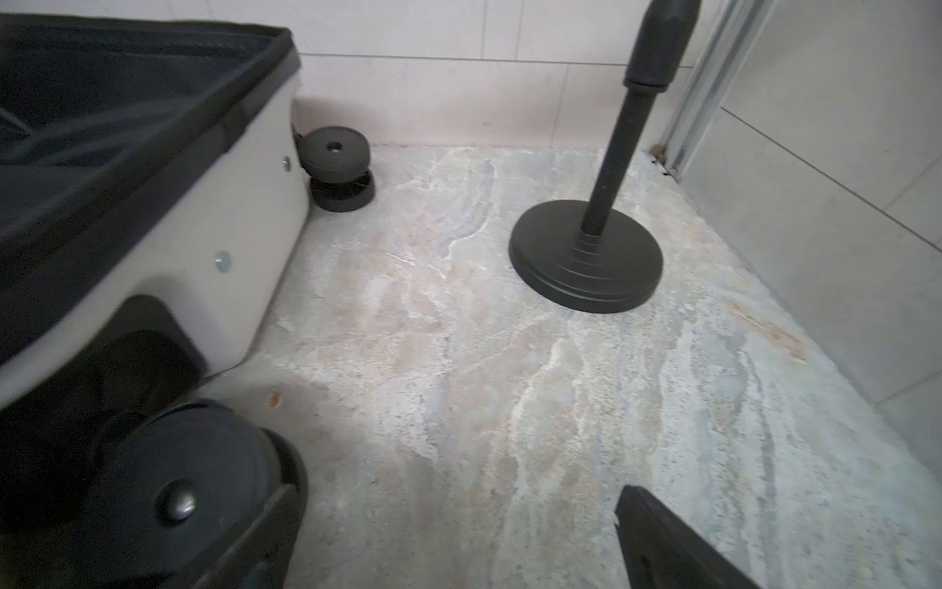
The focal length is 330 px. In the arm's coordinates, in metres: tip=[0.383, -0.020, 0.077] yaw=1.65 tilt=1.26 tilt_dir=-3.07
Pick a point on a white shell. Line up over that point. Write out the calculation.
White shell: at (244, 245)
Spot straight below the gripper: (457, 554)
Error right in the picture ≈ -0.126 m
Error up in the picture ≈ 0.127 m
Picture right, in the arm's axes = (cos(yaw), sin(yaw)) = (cos(1.65), sin(1.65)) = (-0.079, 0.997)
Picture up, in the arm's axes = (-sin(yaw), cos(yaw)) = (-0.997, -0.079)
Move = error right × picture right + error up × picture up = -0.126 × (-0.079, 0.997) + 0.127 × (-0.997, -0.079) = (-0.117, -0.136) m
New position = tip + move = (0.383, -0.020) + (-0.117, -0.136) = (0.266, -0.156) m
Length of the move = √((-0.117)² + (-0.136)²) = 0.179 m
Lined up already (within 0.02 m)? 0.179 ≥ 0.02, so no
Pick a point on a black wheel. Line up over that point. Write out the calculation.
Black wheel: at (189, 490)
Spot straight below the gripper: (457, 554)
Error right in the picture ≈ -0.098 m
Error up in the picture ≈ 0.009 m
Picture right, in the arm's axes = (cos(yaw), sin(yaw)) = (cos(1.65), sin(1.65)) = (-0.079, 0.997)
Picture up, in the arm's axes = (-sin(yaw), cos(yaw)) = (-0.997, -0.079)
Move = error right × picture right + error up × picture up = -0.098 × (-0.079, 0.997) + 0.009 × (-0.997, -0.079) = (-0.001, -0.098) m
New position = tip + move = (0.383, -0.020) + (-0.001, -0.098) = (0.382, -0.118) m
Length of the move = √((-0.001)² + (-0.098)²) = 0.098 m
Lined up already (within 0.02 m)? 0.098 ≥ 0.02, so no
